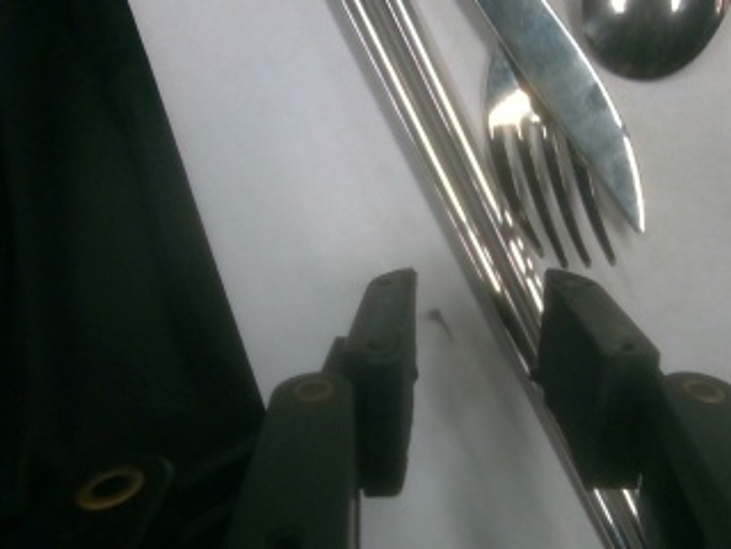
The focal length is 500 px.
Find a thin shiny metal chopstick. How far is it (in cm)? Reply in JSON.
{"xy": [608, 508], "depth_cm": 12.2}
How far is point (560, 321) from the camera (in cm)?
8.7
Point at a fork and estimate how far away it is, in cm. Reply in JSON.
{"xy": [535, 161], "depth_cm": 12.4}
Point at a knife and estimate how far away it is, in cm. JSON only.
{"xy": [537, 42], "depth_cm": 12.3}
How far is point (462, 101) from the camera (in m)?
0.127
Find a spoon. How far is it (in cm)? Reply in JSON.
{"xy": [649, 35], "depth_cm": 12.4}
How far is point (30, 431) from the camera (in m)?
0.179
